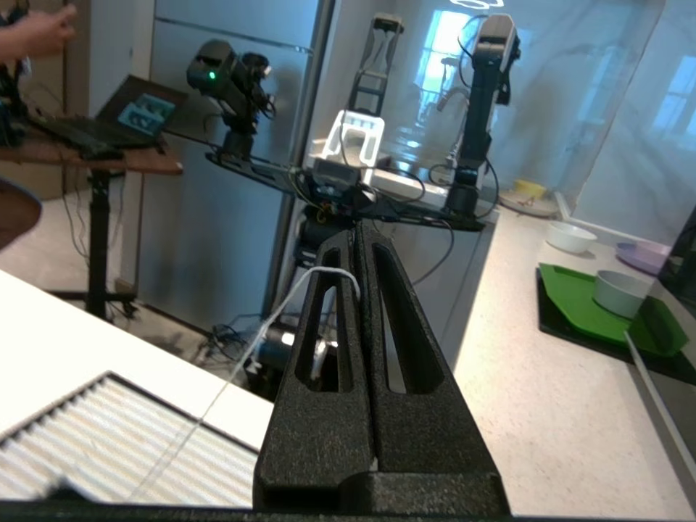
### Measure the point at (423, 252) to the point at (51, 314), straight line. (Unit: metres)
Roughly 1.082 m

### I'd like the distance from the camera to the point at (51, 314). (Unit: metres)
Roughly 0.463 m

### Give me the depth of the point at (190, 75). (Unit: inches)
Roughly 39.2 in

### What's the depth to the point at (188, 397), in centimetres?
Roughly 40.5 cm

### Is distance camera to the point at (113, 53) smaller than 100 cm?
No

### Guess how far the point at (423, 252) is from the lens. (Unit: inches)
Roughly 55.2 in

